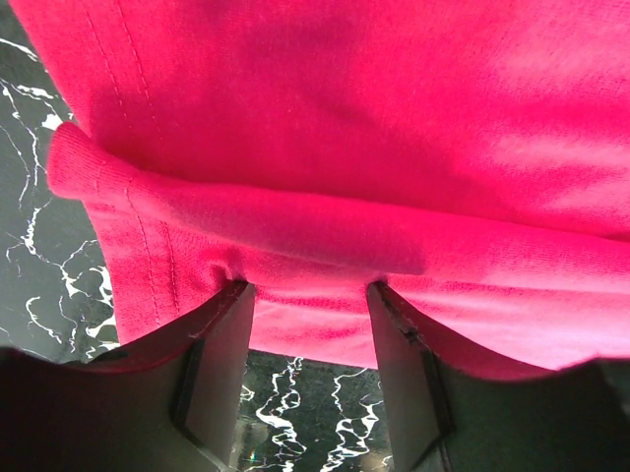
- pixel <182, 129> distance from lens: 10 cm.
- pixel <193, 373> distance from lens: 7 cm.
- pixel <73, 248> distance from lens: 14 cm.
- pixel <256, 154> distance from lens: 11 cm.
